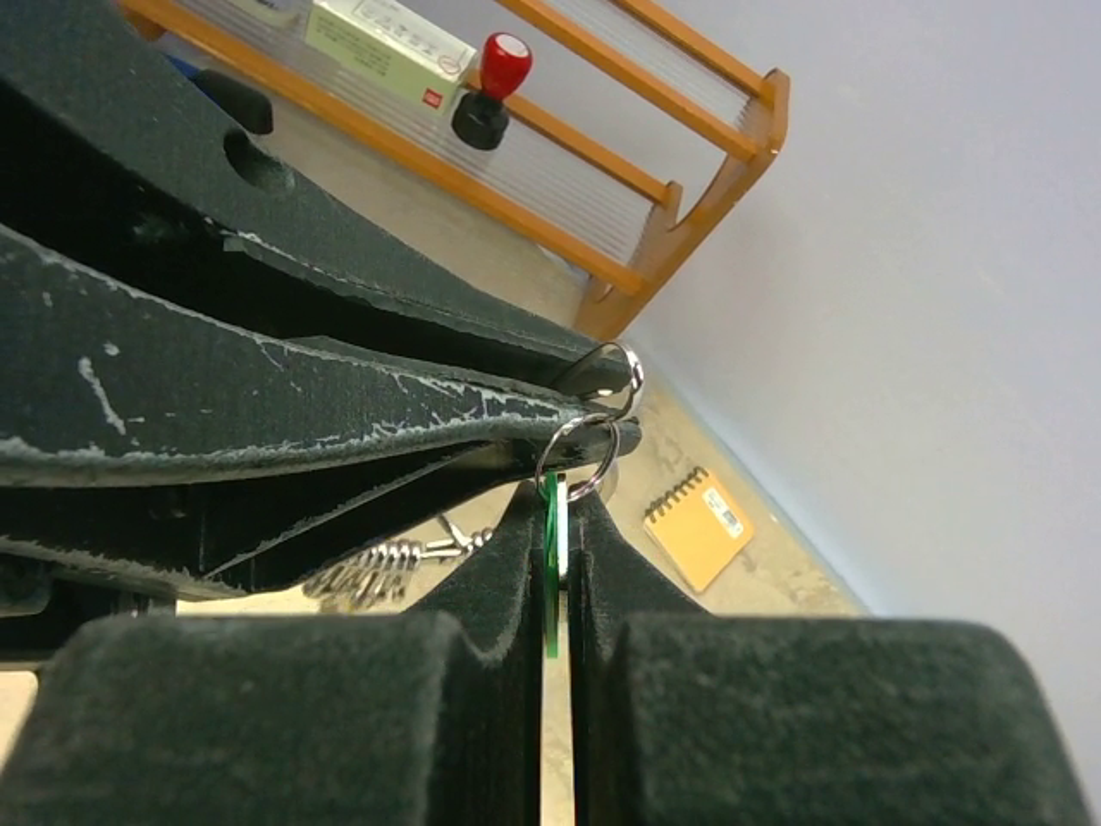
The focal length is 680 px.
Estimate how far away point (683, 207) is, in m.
0.580
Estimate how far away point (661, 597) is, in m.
0.083
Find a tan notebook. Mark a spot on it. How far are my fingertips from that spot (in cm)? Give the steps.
Where the fingertips would meet: pixel (556, 494), depth: about 15.0 cm
Tan notebook: pixel (697, 520), depth: about 62.5 cm
Forward = object depth - fingertip depth = 62.5 - 15.0 = 47.5 cm
Right of the fingertips: about 12.6 cm
Down from the fingertips: about 7.5 cm
Total distance = sqrt(forward^2 + right^2 + down^2) = sqrt(47.5^2 + 12.6^2 + 7.5^2) = 49.7 cm
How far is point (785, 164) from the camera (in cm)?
56.9
